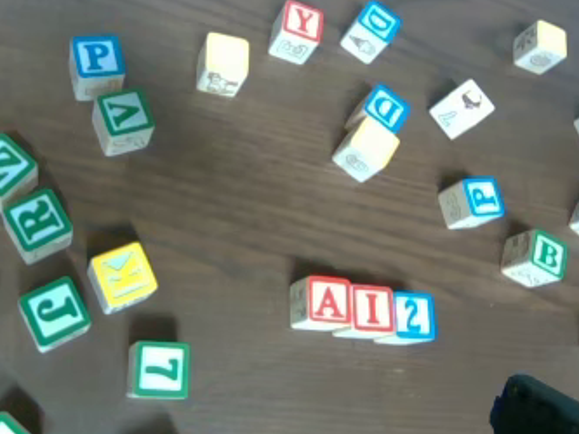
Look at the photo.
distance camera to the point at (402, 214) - 17.2 inches
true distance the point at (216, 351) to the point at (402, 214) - 7.0 inches
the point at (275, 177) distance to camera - 15.9 inches
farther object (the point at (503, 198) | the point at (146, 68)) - the point at (503, 198)
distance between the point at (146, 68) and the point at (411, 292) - 9.3 inches
